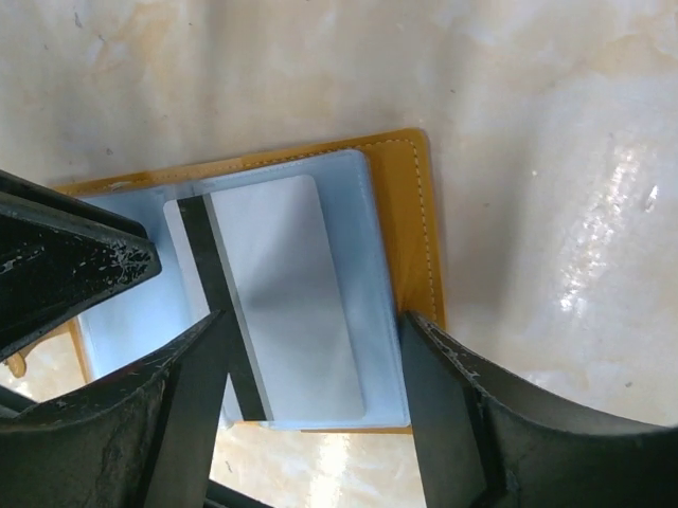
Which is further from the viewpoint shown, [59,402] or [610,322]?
[610,322]

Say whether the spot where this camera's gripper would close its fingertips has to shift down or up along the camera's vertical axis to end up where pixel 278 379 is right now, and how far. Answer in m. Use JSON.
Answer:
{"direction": "down", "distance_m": 0.024}

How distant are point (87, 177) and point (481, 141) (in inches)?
5.76

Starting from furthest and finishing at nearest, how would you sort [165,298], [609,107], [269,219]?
[165,298] → [269,219] → [609,107]

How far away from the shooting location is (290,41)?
0.14m

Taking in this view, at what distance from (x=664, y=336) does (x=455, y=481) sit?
87 millimetres

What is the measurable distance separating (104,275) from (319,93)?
8.9 centimetres

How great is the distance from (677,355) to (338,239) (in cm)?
10.5

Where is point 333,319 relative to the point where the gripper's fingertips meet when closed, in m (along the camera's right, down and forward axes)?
(0.006, 0.000, 0.005)

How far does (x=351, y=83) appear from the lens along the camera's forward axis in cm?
14.0

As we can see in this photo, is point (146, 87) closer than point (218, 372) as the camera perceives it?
No

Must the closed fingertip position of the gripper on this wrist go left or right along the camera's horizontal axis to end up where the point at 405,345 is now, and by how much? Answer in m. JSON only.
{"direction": "right", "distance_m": 0.028}

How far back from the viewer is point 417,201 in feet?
0.47

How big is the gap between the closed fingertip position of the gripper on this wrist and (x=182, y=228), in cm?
5.7

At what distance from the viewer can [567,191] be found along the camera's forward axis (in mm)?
131

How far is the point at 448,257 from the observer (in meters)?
0.14

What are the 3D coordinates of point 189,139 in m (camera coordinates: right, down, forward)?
(-0.053, -0.040, 0.160)

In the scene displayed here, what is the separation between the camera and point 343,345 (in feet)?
0.51

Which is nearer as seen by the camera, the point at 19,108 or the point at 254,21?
the point at 254,21

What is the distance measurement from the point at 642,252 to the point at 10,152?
232 millimetres

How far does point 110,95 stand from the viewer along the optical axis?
0.538 ft

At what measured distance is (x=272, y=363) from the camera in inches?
6.47

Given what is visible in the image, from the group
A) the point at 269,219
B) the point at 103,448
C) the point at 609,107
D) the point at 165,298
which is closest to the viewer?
the point at 103,448

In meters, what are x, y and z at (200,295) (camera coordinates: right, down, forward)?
(-0.050, 0.015, 0.164)

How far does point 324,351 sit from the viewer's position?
0.519 ft

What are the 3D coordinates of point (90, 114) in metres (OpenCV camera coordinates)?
(-0.093, -0.052, 0.168)

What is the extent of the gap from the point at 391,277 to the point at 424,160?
3.8 centimetres
